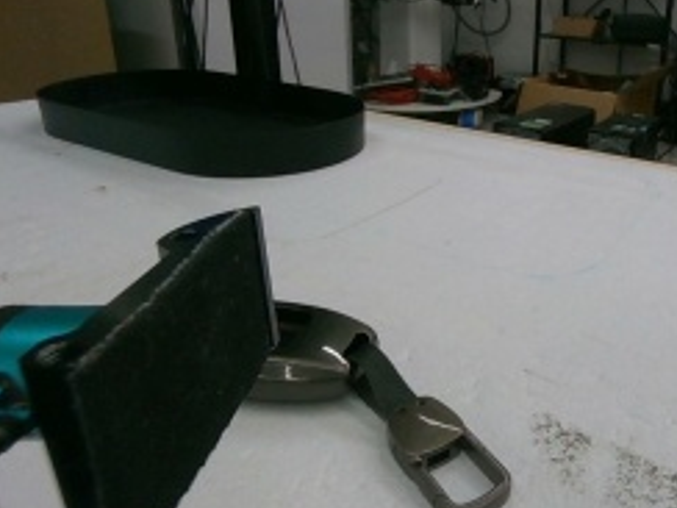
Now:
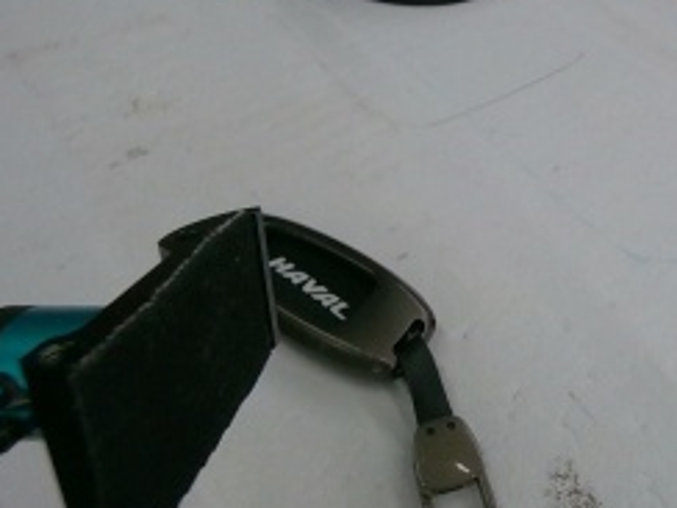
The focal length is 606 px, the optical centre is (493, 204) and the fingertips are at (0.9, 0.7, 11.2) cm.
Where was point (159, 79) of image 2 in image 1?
[29, 256]
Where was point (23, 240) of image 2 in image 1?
out of view
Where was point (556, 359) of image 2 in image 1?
[501, 352]
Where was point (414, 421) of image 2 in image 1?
[381, 423]
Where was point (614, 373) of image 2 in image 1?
[558, 348]
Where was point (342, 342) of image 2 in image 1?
[291, 363]
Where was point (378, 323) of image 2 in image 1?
[321, 341]
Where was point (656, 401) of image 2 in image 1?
[603, 357]
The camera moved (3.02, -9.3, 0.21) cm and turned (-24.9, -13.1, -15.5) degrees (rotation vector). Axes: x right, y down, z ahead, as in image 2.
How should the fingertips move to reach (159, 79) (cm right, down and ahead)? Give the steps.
In image 1: (29, 256)
Lens distortion: small
Corrected for the turn = (29, 256) rotated by (24.9, 13.1, 15.5) degrees = (224, -110)
Shift in y = -110 - 79 = -189 px
Pixels from centre = -110 - 204 = -314 px
Depth = (focal length * move down - pixels from centre * move ahead) / shift = (606 * (-9.3) - (-314) * 0.21) / (-189) = (-5635.8 - (-65.94)) / (-189) = -5569.86 / (-189) = 29.5 cm
Right of the camera: about -16.4 cm
Down from the camera: about -6.2 cm
From the fingertips = (right, down, depth) - fingertips = (-16.4, -6.2, 29.5) - (0.9, 0.7, 11.2) = (-17.3, -6.9, 18.3) cm
Is that point where the fingertips would close? no
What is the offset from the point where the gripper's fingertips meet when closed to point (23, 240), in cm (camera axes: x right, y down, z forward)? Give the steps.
In image 1: out of view, so can't triangulate
Estimated depth: about 22.5 cm
Right of the camera: about -17.7 cm
Down from the camera: about 1.3 cm
From the fingertips = (right, down, depth) - fingertips = (-17.7, 1.3, 22.5) - (0.9, 0.7, 11.2) = (-18.6, 0.6, 11.3) cm
Is that point where the fingertips would close? no
